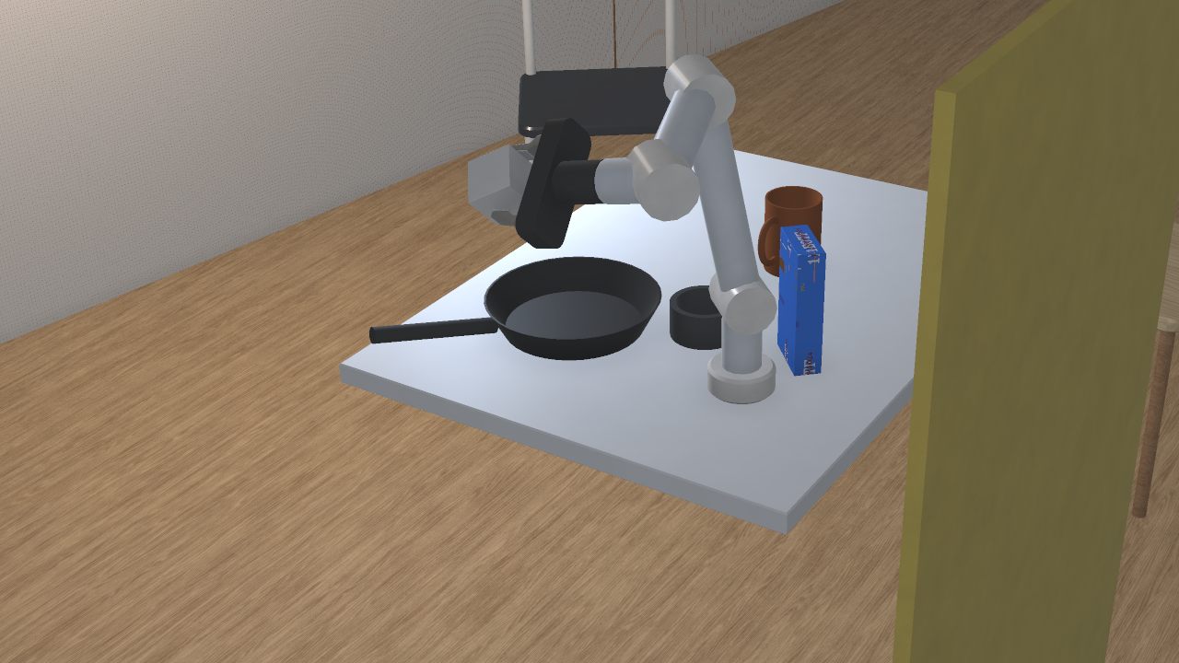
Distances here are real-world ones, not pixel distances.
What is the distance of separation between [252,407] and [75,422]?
0.41 metres

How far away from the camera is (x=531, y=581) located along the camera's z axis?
3179 millimetres

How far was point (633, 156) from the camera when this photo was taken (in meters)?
1.72

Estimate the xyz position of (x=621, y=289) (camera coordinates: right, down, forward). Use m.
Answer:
(0.044, -0.058, 2.258)

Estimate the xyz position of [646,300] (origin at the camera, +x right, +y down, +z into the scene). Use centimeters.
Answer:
(7.7, -4.2, 221.3)

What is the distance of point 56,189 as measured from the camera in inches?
160.55

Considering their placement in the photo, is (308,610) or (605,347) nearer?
(605,347)

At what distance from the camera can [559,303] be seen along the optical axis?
2250 millimetres

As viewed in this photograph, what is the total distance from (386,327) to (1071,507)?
984 millimetres

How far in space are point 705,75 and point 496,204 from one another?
0.27 m

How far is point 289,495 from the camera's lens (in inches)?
136.46

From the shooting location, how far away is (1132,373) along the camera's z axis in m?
2.38

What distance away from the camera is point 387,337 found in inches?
81.03

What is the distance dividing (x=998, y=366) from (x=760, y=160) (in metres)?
0.96

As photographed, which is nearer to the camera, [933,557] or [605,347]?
[933,557]

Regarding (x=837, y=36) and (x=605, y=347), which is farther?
(x=837, y=36)

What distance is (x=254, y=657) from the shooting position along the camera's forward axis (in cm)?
300.7

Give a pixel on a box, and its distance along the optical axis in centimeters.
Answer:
(801, 299), 201.1 centimeters
